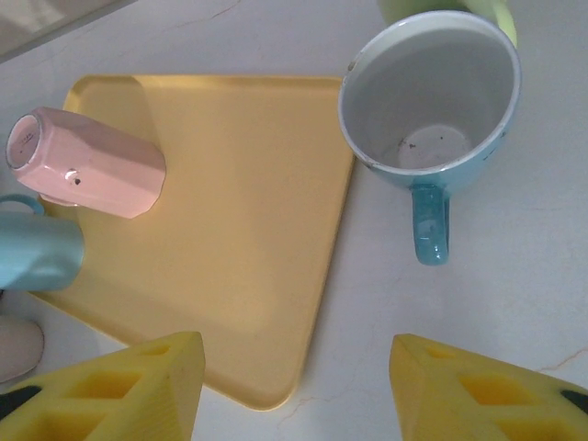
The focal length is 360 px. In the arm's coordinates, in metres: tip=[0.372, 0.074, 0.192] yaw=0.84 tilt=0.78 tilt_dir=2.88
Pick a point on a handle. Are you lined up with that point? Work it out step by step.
Handle: at (429, 197)
Spot straight below the gripper: (397, 318)
Offset right in the picture ≈ 0.031 m
Offset up in the picture ≈ 0.061 m
Picture right, in the arm's axes = (cos(yaw), sin(yaw)) = (cos(0.84), sin(0.84)) = (0.667, 0.745)
Picture up, in the arm's axes = (-sin(yaw), cos(yaw)) = (-0.745, 0.667)
Move = offset right * picture right + offset up * picture up = 0.031 * (0.667, 0.745) + 0.061 * (-0.745, 0.667) = (-0.025, 0.064) m
Target = tip + move = (0.372, 0.074) + (-0.025, 0.064) = (0.347, 0.138) m
Length of the move = sqrt((-0.025)^2 + 0.064^2) = 0.069 m
Lined up (within 0.02 m)? 0.069 >= 0.02, so no
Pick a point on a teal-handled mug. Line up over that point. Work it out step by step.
Teal-handled mug: at (429, 94)
Spot straight below the gripper: (397, 318)
Offset right in the picture ≈ 0.033 m
Offset up in the picture ≈ 0.138 m
Picture right, in the arm's axes = (cos(yaw), sin(yaw)) = (cos(0.84), sin(0.84)) = (0.667, 0.745)
Picture up, in the arm's axes = (-sin(yaw), cos(yaw)) = (-0.745, 0.667)
Move = offset right * picture right + offset up * picture up = 0.033 * (0.667, 0.745) + 0.138 * (-0.745, 0.667) = (-0.081, 0.117) m
Target = tip + move = (0.372, 0.074) + (-0.081, 0.117) = (0.291, 0.191) m
Length of the move = sqrt((-0.081)^2 + 0.117^2) = 0.142 m
Lined up before the move (within 0.02 m)? 0.142 >= 0.02, so no
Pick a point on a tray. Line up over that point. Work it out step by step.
Tray: at (225, 261)
Spot straight below the gripper: (397, 318)
Offset right in the picture ≈ -0.144 m
Offset up in the picture ≈ 0.044 m
Picture right, in the arm's axes = (cos(yaw), sin(yaw)) = (cos(0.84), sin(0.84)) = (0.667, 0.745)
Picture up, in the arm's axes = (-sin(yaw), cos(yaw)) = (-0.745, 0.667)
Move = offset right * picture right + offset up * picture up = -0.144 * (0.667, 0.745) + 0.044 * (-0.745, 0.667) = (-0.129, -0.078) m
Target = tip + move = (0.372, 0.074) + (-0.129, -0.078) = (0.243, -0.004) m
Length of the move = sqrt((-0.129)^2 + (-0.078)^2) = 0.151 m
Lined up before the move (within 0.02 m)? 0.151 >= 0.02, so no
